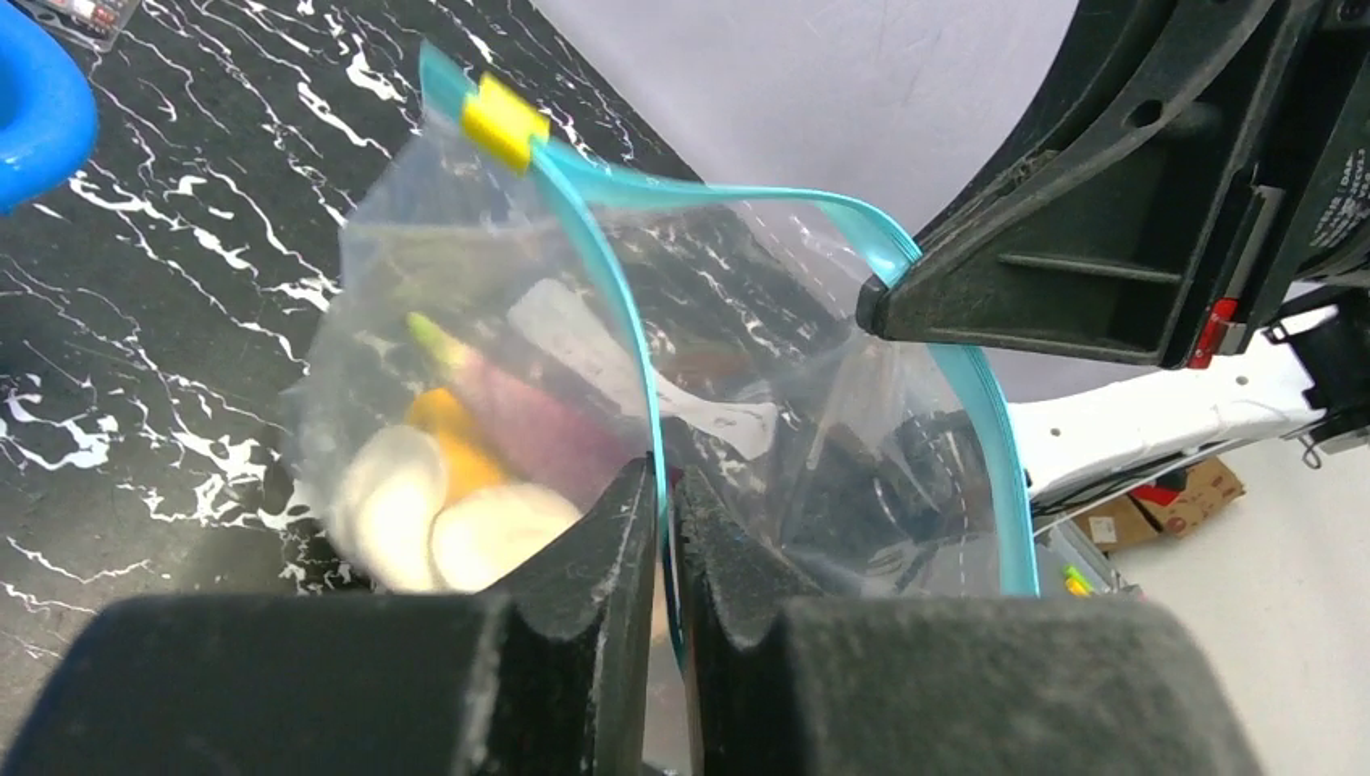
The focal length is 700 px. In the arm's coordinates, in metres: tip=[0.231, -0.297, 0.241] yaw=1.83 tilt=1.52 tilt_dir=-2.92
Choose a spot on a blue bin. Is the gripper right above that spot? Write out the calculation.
Blue bin: at (44, 89)
Spot straight below the gripper: (328, 686)
Offset right in the picture: about -0.159 m
Offset up in the picture: about 0.124 m
Picture right, in the arm's axes = (cos(yaw), sin(yaw)) = (cos(1.83), sin(1.83)) = (-0.256, 0.967)
Picture up, in the arm's axes = (-sin(yaw), cos(yaw)) = (-0.967, -0.256)
Move = offset right * picture right + offset up * picture up = -0.159 * (-0.256, 0.967) + 0.124 * (-0.967, -0.256) = (-0.079, -0.185) m
New position = tip + move = (0.231, -0.297) + (-0.079, -0.185) = (0.152, -0.482) m
Length of the move = sqrt((-0.079)^2 + (-0.185)^2) = 0.201 m
Lined up (within 0.02 m)? 0.201 >= 0.02, so no
